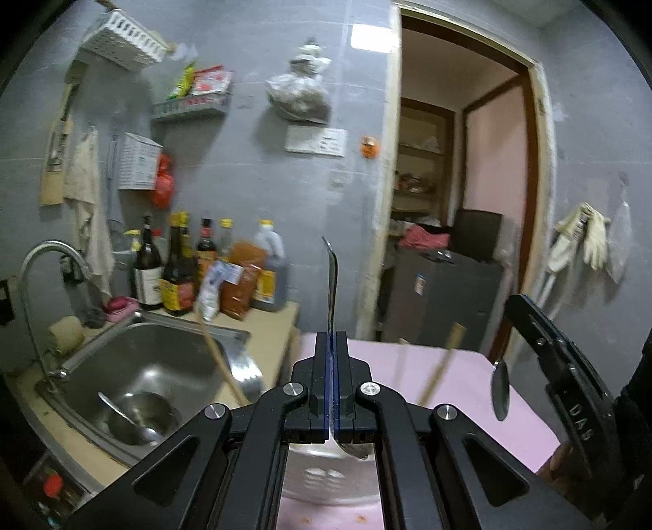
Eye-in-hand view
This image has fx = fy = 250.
Looking at pixel (455,250) and pixel (155,99), the one further back is pixel (455,250).
The depth of pixel (435,398) exceeds that of pixel (419,420) by 13.1 inches.
As the crow flies, pixel (155,99) to pixel (435,398) is 44.2 inches.
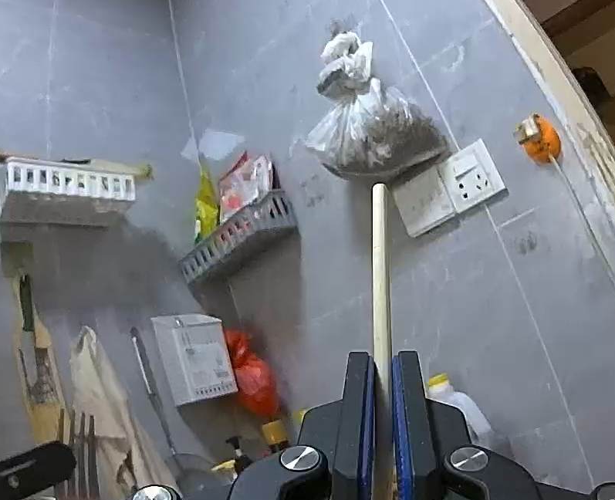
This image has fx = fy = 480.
Looking at pixel (597,301) and pixel (402,57), the one further back is pixel (402,57).
The depth of pixel (578,9) exceeds that of pixel (417,43) by 33.1 inches.
As the crow flies, pixel (597,301) to pixel (85,3) is 53.5 inches.
